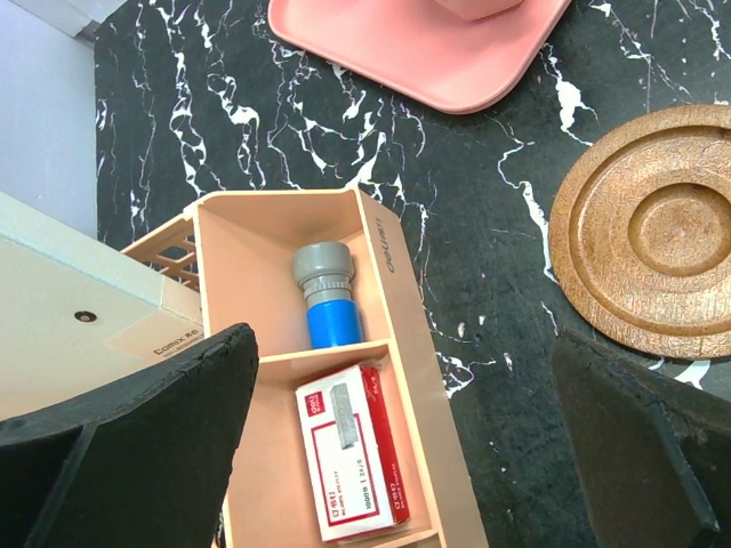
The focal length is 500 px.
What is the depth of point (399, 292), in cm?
24.1
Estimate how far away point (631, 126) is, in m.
0.22
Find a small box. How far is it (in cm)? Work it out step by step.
Location: (353, 465)
Opposite edges: (307, 461), (392, 443)
Apparent span = sqrt((392 - 307)^2 + (461 - 443)^2) = 87 px
True span: about 4.0 cm
Depth = focal length * true span / apparent span = 500 * 4.0 / 87 = 23.0 cm
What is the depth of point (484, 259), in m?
0.25
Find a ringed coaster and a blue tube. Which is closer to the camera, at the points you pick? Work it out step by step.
Ringed coaster: pixel (703, 222), depth: about 20.4 cm
Blue tube: pixel (332, 314), depth: about 25.5 cm
Comparison: 20.4 < 25.5
Answer: ringed coaster
